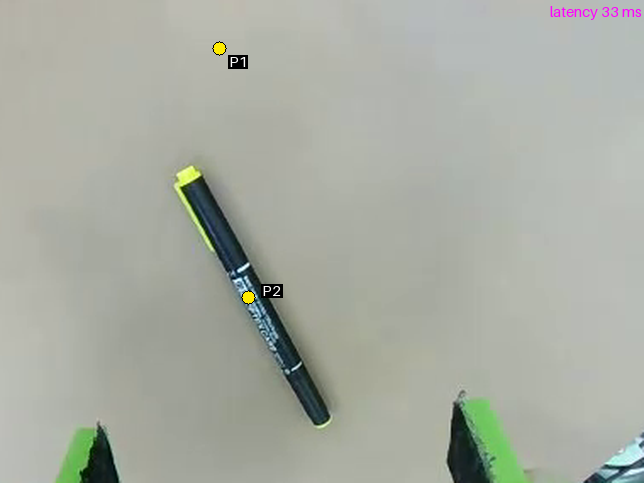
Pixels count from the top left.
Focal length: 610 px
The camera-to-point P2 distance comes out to 26 cm.
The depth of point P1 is 24 cm.
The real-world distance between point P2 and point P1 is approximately 11 cm.
